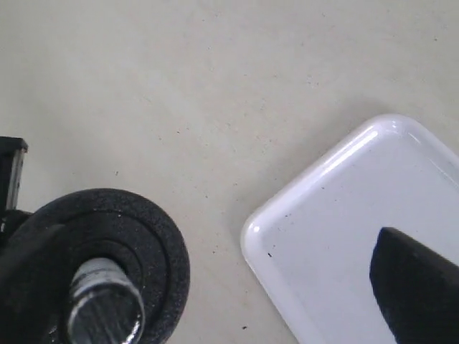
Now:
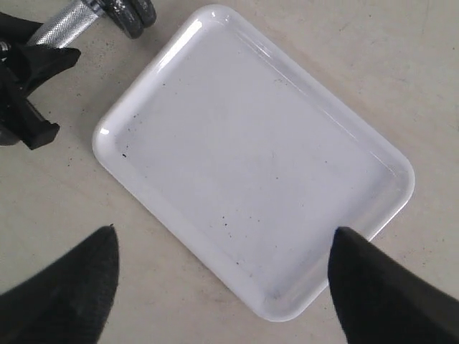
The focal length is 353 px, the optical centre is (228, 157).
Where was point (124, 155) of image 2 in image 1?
[269, 255]
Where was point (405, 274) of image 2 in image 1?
on the gripper
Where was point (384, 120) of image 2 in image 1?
out of view
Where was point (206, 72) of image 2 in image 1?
[374, 182]
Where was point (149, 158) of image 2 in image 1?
[295, 264]
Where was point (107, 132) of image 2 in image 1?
[256, 228]
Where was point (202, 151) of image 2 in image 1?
[358, 271]
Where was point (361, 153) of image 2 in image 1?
out of view
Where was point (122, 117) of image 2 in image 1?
[274, 214]
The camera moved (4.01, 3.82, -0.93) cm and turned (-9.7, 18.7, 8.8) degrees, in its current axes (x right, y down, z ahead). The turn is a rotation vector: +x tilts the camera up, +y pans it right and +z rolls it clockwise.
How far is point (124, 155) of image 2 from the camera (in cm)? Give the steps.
Match in image 1: (269, 255)
Lens distortion: small
Corrected for the turn = (269, 255) rotated by (9.7, -18.7, -8.8) degrees = (163, 195)
Shift in y = 195 - 155 = 40 px
Pixels from centre = 195 - 157 = 38 px
Depth = (focal length * move down - pixels from centre * move ahead) / shift = (353 * 3.82 - 38 * (-0.93)) / 40 = (1348.46 - (-35.34)) / 40 = 1383.8 / 40 = 34.6 cm
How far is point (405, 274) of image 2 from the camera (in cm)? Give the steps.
Match in image 1: it moves with the camera, so can't triangulate
Depth by eye: about 8.6 cm
